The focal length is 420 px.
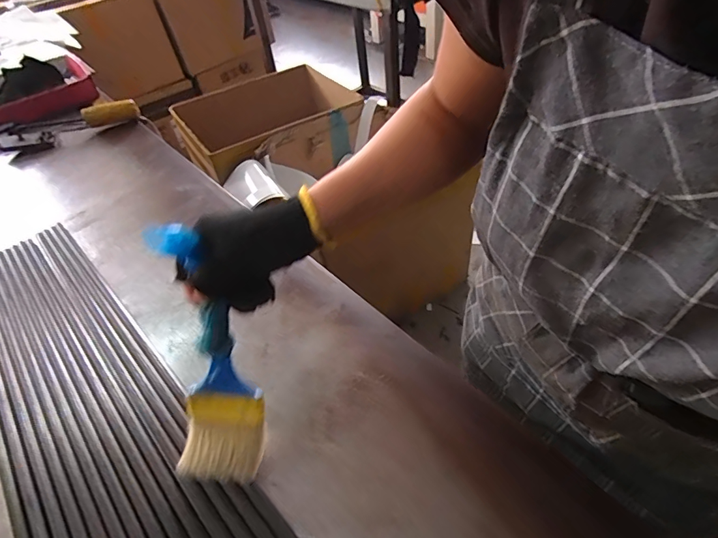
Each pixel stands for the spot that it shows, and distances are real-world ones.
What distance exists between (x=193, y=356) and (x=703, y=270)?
1.525ft

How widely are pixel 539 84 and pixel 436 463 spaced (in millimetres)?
312

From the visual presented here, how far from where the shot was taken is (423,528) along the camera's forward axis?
13.33 inches

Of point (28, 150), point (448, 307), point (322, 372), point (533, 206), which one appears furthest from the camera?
point (448, 307)

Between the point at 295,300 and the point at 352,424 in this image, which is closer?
the point at 352,424

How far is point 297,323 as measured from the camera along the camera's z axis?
1.636ft

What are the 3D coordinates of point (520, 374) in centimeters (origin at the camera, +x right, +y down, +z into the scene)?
(19.0, 12.4, 48.5)

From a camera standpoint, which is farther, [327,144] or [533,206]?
[327,144]

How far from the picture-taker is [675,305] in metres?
0.187

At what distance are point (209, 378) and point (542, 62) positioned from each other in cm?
34.5

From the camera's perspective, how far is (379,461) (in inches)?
14.86

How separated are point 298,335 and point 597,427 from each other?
322 millimetres

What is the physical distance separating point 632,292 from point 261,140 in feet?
3.875

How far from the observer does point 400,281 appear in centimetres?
143.8

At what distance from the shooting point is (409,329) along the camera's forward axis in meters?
1.382

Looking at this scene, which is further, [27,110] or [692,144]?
[27,110]

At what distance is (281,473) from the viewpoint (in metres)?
0.384

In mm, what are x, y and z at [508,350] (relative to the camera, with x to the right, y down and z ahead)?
(177, 97, 487)

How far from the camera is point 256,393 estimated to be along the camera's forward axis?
0.372 m

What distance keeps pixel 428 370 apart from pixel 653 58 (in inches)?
13.35

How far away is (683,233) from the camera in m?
0.178

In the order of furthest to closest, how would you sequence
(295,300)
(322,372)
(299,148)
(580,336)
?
(299,148) > (295,300) > (322,372) > (580,336)

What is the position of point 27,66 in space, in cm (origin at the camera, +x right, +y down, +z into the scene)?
(-74.9, -45.8, 99.3)
